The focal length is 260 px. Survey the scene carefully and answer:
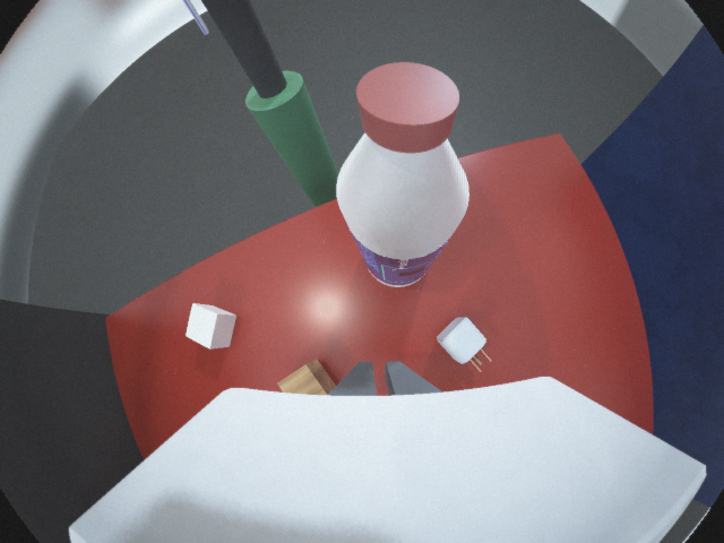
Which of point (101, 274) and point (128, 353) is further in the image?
point (101, 274)

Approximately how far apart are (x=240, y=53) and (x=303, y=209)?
812 millimetres

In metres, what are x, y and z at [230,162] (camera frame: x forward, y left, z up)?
(1.115, 0.656, 0.543)

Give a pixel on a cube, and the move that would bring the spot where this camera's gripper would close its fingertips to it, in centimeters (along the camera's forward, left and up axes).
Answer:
(210, 326), offset (7.3, 15.7, 0.5)

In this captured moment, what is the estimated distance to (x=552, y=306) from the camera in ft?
0.734

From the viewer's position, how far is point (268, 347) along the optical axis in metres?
0.249

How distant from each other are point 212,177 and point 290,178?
0.457 m

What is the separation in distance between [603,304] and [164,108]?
2.520 meters

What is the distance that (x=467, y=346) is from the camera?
19.4 cm

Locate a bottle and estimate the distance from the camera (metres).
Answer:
(403,184), 0.087 metres

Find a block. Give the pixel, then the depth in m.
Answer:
(308, 380), 0.206 m

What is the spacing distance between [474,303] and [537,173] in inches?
7.15

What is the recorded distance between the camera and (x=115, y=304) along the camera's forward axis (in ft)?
3.507

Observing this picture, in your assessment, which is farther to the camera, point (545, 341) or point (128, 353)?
point (128, 353)

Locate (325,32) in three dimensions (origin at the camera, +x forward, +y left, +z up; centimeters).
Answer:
(127.9, 25.6, 166.9)

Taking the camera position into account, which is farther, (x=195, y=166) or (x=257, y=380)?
(x=195, y=166)

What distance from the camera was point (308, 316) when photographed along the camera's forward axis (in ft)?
0.823

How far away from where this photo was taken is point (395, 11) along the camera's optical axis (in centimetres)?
127.6

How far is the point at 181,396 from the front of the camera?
0.249 m

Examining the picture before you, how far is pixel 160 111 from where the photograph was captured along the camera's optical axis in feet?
4.440

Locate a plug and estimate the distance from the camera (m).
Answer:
(463, 342), 0.195 m
